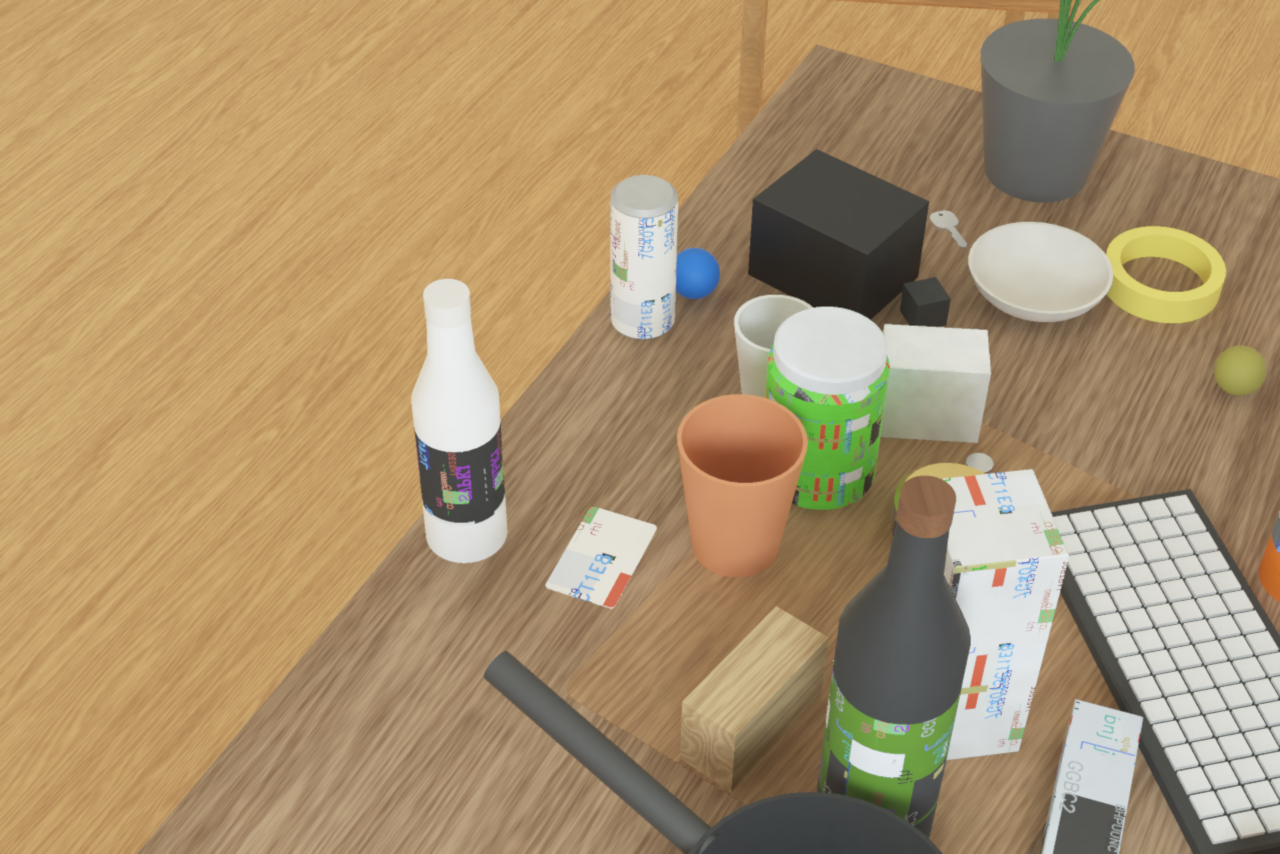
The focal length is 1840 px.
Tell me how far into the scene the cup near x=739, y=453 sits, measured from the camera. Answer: Estimated at 1.34 m.
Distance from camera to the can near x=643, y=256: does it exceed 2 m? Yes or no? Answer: No.
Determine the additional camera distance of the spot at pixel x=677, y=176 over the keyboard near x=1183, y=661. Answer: The gap is 1.49 m.
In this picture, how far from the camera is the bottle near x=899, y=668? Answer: Roughly 1.03 m.
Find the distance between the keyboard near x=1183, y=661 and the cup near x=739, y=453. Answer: Roughly 0.34 m.
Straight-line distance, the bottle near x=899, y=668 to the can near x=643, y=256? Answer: Estimated: 0.52 m.
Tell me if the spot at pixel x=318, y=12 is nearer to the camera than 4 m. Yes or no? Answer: Yes.
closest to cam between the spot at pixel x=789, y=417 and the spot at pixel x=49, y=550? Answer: The spot at pixel x=789, y=417 is in front.
